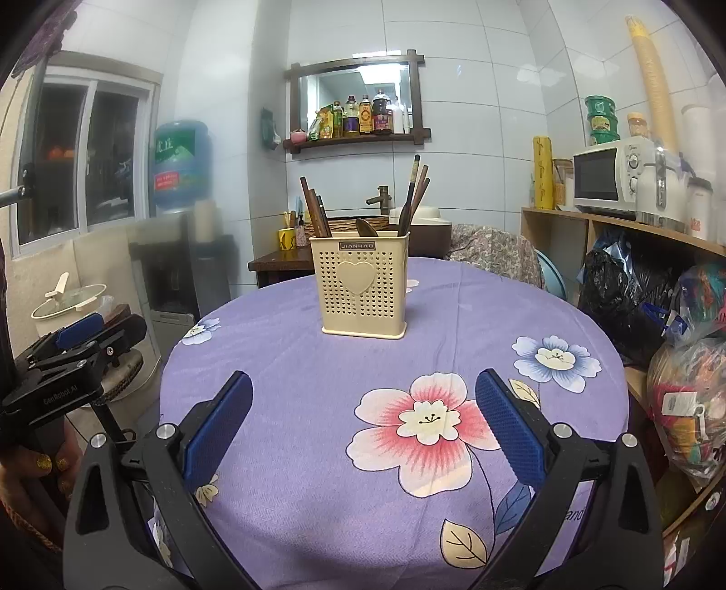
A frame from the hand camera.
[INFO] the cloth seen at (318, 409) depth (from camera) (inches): 10.9
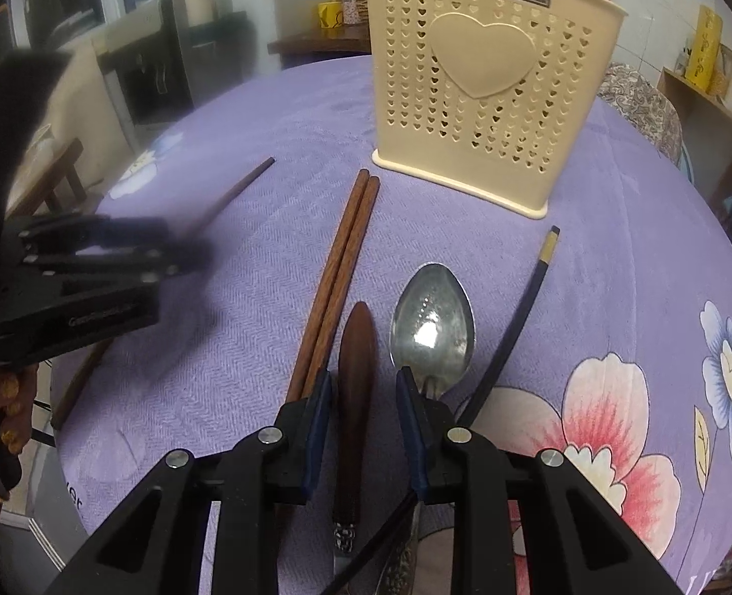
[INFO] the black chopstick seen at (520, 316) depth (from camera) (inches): 5.6
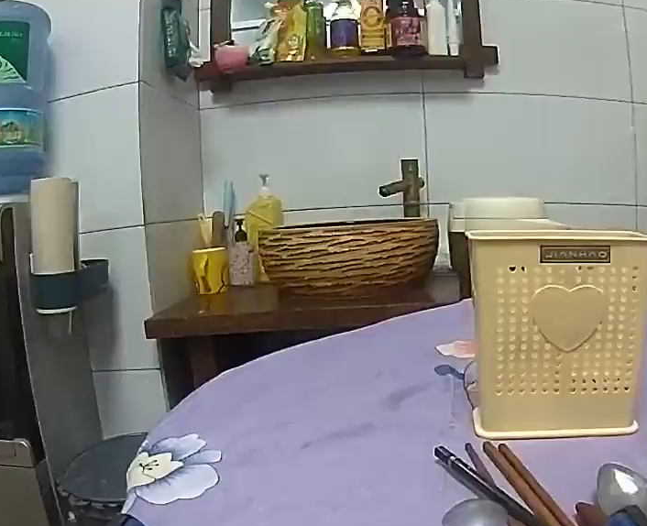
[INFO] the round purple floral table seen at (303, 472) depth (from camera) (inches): 14.7
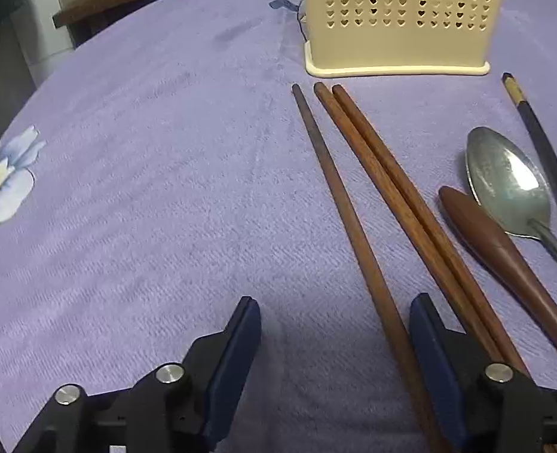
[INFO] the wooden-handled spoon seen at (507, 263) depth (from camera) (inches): 4.6
